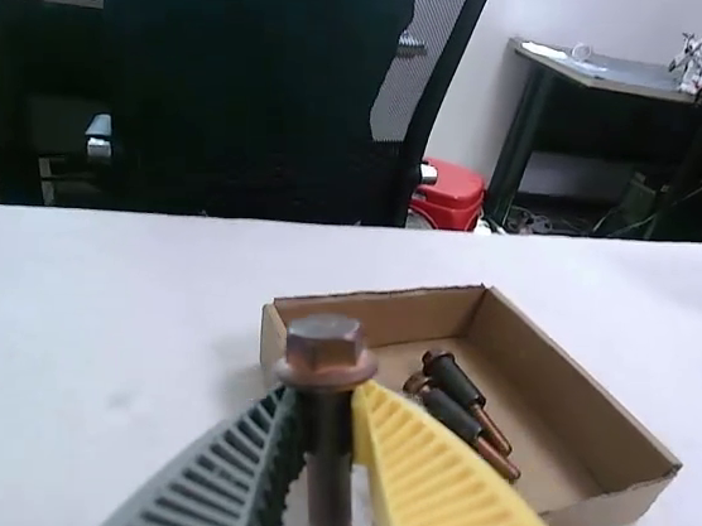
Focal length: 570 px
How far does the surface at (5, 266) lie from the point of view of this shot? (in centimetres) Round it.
37 centimetres

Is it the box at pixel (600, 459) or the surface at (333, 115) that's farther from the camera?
the surface at (333, 115)

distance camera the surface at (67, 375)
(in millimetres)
296 millimetres

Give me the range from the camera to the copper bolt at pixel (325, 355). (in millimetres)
110 millimetres

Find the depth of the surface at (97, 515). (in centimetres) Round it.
23 centimetres

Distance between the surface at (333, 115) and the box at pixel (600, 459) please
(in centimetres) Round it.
57 centimetres

